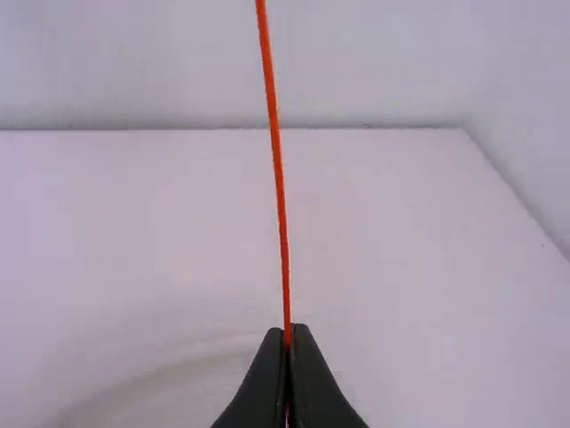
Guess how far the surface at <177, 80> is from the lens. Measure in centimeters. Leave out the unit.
37.6
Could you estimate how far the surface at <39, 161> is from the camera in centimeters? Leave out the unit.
32.3
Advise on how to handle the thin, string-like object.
Grip it gently and avoid snagging it
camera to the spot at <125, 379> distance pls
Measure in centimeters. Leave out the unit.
25.0
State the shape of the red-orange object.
Long, thin and slightly curved
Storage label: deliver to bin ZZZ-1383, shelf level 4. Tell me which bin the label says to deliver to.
The label says to deliver to bin ZZZ-1383.
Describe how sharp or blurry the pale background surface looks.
The pale background looks soft and slightly blurry, with little fine detail.
